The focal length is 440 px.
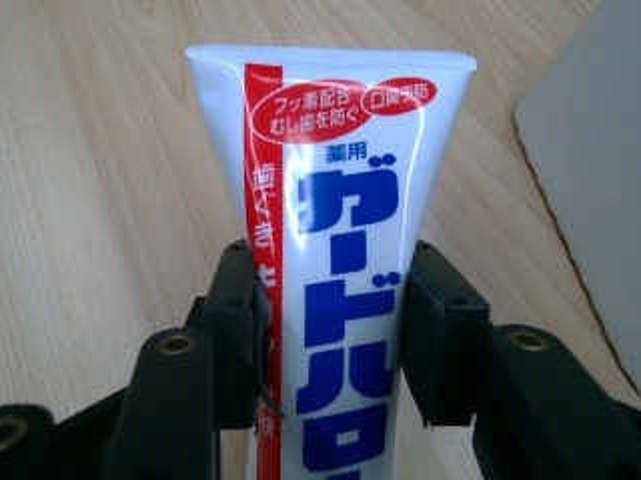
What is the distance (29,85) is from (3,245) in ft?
0.232

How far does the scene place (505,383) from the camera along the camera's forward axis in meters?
0.064

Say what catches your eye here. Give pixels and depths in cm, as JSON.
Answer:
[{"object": "tube", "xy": [339, 231], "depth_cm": 7.9}]

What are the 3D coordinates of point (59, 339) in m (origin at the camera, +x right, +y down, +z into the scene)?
(-0.091, 0.035, 0.146)

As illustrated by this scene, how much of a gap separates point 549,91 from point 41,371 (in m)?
0.212

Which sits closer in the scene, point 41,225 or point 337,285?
point 337,285

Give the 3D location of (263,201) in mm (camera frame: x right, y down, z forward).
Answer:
(-10, -7, 77)

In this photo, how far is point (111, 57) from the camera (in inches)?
7.24

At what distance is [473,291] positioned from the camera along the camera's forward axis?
79mm

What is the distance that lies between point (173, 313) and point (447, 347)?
110 millimetres

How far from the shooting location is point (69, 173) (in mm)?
165

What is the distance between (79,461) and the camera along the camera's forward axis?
5.8cm

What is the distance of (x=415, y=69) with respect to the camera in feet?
0.246

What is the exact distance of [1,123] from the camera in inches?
6.58

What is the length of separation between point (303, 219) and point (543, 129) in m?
0.142

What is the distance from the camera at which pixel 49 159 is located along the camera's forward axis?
0.543ft

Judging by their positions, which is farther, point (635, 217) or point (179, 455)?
point (635, 217)

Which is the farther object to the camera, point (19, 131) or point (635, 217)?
point (19, 131)
